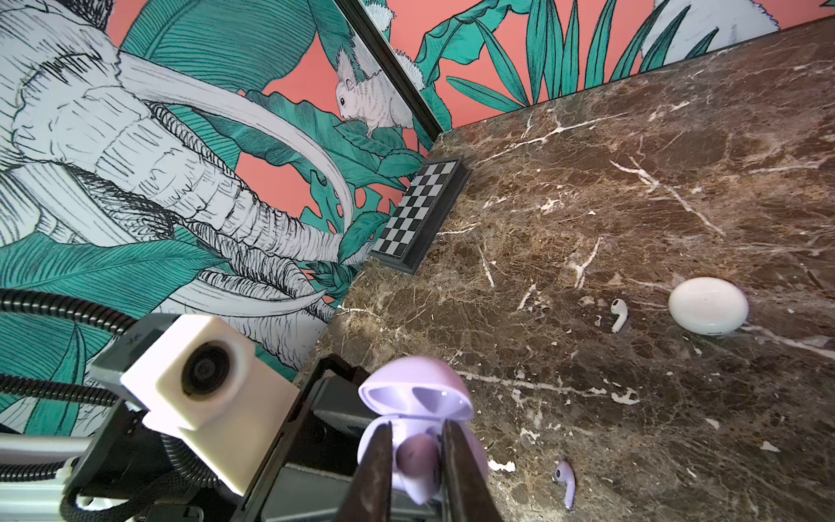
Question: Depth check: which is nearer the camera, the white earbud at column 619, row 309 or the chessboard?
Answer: white earbud

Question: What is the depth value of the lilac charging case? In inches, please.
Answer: 4.2

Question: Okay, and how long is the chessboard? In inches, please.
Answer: 9.8

